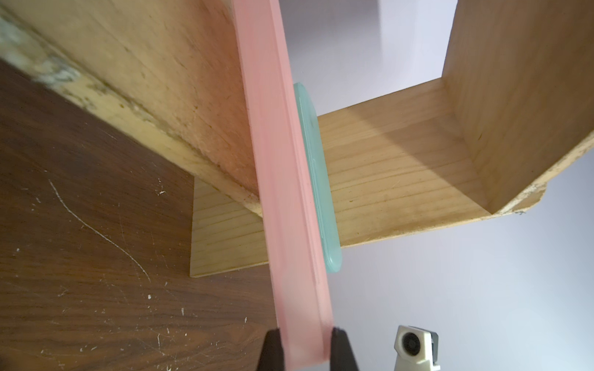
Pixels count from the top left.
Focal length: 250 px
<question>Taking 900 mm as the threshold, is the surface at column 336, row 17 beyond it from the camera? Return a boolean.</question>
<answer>False</answer>
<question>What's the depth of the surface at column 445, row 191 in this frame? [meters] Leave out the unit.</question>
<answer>0.291</answer>
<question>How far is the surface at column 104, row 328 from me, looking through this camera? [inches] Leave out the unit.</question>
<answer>10.5</answer>
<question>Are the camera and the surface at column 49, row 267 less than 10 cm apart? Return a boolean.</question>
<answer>False</answer>
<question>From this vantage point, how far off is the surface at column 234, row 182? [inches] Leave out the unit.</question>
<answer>5.6</answer>
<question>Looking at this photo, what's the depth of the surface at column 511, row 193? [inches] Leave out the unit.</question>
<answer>8.7</answer>
